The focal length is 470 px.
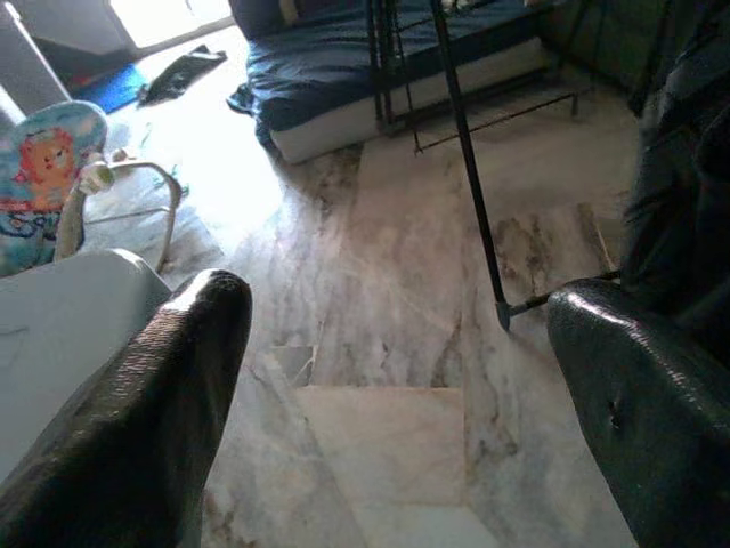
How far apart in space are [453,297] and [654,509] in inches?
37.12

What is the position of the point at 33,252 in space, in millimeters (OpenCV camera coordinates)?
(-858, -52, 1191)

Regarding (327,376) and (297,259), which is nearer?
(327,376)

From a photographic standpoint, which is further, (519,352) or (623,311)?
(519,352)

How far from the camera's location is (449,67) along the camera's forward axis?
2.282 feet

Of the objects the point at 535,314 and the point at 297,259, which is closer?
the point at 535,314

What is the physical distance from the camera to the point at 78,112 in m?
1.263

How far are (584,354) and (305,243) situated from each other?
45.25 inches

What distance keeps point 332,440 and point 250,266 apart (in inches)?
20.84

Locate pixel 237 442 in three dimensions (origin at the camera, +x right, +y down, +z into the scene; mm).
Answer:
(-245, 324, 883)

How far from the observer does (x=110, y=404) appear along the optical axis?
5.8 cm

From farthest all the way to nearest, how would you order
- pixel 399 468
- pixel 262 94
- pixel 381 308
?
pixel 262 94 > pixel 381 308 > pixel 399 468

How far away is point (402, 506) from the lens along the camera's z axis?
751 mm

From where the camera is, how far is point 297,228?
1257 millimetres

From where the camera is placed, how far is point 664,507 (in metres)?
0.064

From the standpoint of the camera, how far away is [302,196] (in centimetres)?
134.6

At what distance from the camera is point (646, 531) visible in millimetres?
69

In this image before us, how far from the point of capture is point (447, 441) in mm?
802

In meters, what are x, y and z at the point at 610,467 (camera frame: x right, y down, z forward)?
(0.040, 0.032, 0.076)

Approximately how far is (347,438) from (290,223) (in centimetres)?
64.2

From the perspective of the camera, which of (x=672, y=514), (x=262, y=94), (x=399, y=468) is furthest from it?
(x=262, y=94)

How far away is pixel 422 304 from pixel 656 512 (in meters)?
0.942

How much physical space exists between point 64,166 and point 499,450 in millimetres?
1280
